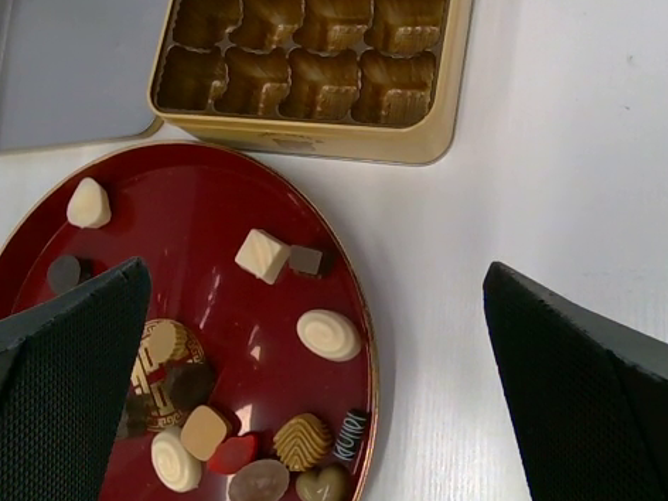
The gap between the jaw tips and the plate seen at x=188, y=200 is about 247 mm.
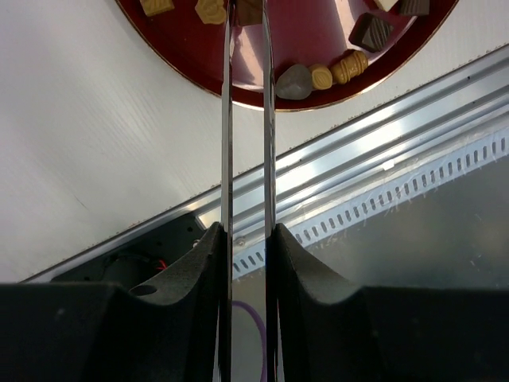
The gap between the jaw tips and the chocolate seen at x=371, y=31 is about 221 mm.
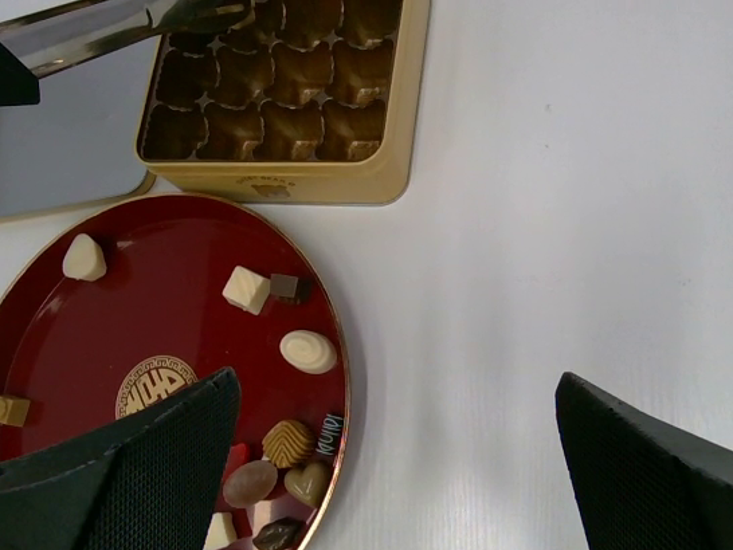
The gap between the jaw tips and the round red plate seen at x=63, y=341 is about 361 mm.
